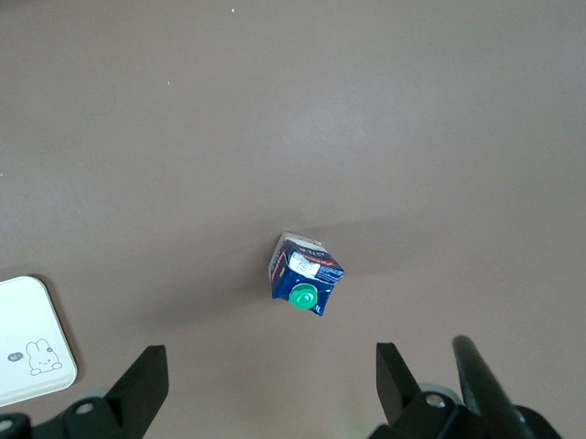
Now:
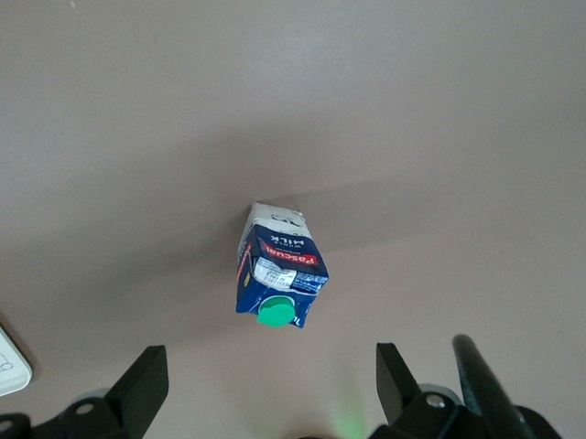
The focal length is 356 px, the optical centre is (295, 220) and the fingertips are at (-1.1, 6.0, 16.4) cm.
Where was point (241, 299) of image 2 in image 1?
[276, 288]
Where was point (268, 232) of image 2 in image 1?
[297, 245]
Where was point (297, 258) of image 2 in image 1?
[319, 261]
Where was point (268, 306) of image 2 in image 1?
[298, 290]
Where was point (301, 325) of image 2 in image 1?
[321, 312]
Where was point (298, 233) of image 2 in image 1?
[320, 249]
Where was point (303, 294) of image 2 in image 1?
[324, 283]
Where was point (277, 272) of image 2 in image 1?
[306, 263]
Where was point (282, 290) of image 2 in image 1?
[309, 278]
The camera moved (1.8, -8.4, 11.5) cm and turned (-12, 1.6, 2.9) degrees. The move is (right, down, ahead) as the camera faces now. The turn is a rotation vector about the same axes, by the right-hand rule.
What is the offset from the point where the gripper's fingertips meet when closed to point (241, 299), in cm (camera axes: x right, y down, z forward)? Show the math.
Same point in image 1: (276, 288)
Lens distortion: small
Without the rotation = (276, 288) rotated by (12, -1.6, -2.9) degrees = (268, 214)
Parallax in y = 214 - 299 = -85 px
Pixels from centre = 214 - 220 = -6 px
Depth = (focal length * move down - pixels from centre * move ahead) / parallax = (356 * (-8.4) - (-6) * 11.5) / (-85) = (-2990.4 - (-69)) / (-85) = -2921.4 / (-85) = 34.4 cm
Right of the camera = (x - centre x) * depth / focal length = (241 - 295) * 34.4 / 356 = -5.2 cm
Down from the camera = (y - centre y) * depth / focal length = (299 - 220) * 34.4 / 356 = 7.6 cm
Offset = (right, down, depth) - fingertips = (-5.2, 7.6, 34.4) - (-1.1, 6.0, 16.4) = (-4.1, 1.6, 18.0) cm
Is that point where the fingertips would close? no
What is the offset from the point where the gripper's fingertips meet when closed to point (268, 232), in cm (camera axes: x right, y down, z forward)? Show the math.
Same point in image 1: (297, 245)
Lens distortion: small
Without the rotation = (297, 245) rotated by (12, -1.6, -2.9) degrees = (286, 170)
Parallax in y = 170 - 232 = -62 px
Pixels from centre = 170 - 220 = -50 px
Depth = (focal length * move down - pixels from centre * move ahead) / parallax = (356 * (-8.4) - (-50) * 11.5) / (-62) = (-2990.4 - (-575)) / (-62) = -2415.4 / (-62) = 39.0 cm
Right of the camera = (x - centre x) * depth / focal length = (268 - 295) * 39.0 / 356 = -3.0 cm
Down from the camera = (y - centre y) * depth / focal length = (232 - 220) * 39.0 / 356 = 1.3 cm
Offset = (right, down, depth) - fingertips = (-3.0, 1.3, 39.0) - (-1.1, 6.0, 16.4) = (-1.9, -4.7, 22.6) cm
Is that point where the fingertips would close? no
